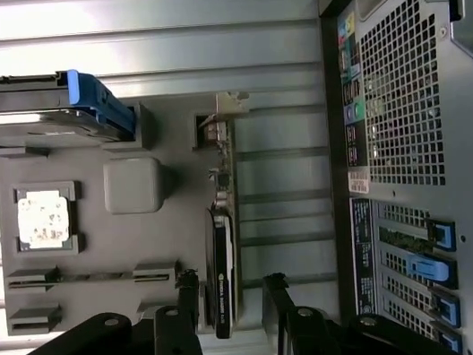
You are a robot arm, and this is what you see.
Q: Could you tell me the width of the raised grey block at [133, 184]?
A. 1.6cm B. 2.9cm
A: B
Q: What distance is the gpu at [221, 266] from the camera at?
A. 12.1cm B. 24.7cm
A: B
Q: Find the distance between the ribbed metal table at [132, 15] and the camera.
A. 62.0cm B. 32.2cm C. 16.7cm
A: B
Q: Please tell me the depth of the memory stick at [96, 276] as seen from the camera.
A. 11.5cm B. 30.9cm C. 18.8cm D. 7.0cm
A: B
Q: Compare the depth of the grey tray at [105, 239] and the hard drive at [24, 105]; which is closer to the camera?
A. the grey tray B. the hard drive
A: B
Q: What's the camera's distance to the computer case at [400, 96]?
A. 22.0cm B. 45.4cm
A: A
